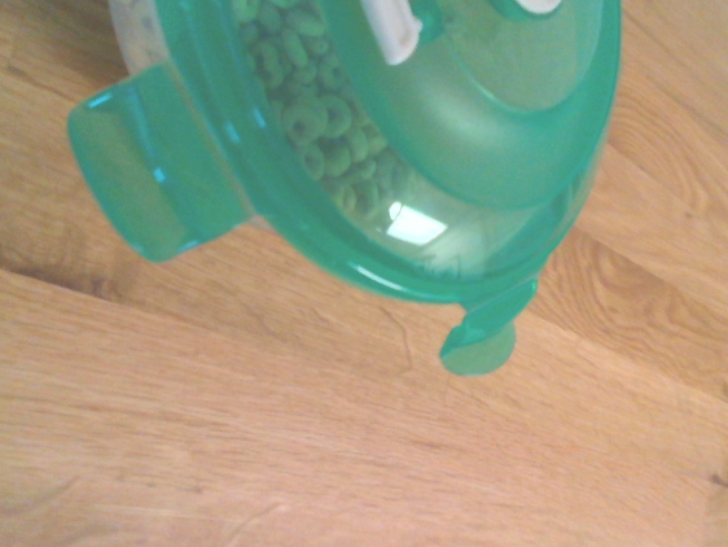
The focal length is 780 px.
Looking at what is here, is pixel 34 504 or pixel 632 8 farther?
pixel 632 8

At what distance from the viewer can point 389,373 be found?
31.5cm

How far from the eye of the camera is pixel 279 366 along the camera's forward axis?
0.280 meters

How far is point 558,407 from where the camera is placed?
1.289 feet

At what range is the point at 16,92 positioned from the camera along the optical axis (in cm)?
22.0

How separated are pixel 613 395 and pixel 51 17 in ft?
1.091

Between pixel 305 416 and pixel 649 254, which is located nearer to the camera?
pixel 305 416

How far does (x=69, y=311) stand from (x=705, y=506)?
1.420 feet

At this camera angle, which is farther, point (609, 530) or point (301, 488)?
point (609, 530)

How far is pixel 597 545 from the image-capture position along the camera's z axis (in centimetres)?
42.2

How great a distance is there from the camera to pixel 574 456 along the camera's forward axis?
40.3 centimetres

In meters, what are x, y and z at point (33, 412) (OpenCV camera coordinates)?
(-0.093, 0.039, 0.224)

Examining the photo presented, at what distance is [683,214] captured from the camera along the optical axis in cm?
48.7

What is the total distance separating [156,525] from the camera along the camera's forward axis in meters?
0.252

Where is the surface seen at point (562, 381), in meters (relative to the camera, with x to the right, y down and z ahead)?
(0.100, 0.054, 0.396)

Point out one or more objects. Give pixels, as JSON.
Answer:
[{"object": "lid", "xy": [460, 149]}]

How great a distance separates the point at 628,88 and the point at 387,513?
0.912 feet

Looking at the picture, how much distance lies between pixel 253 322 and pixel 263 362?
1.5cm
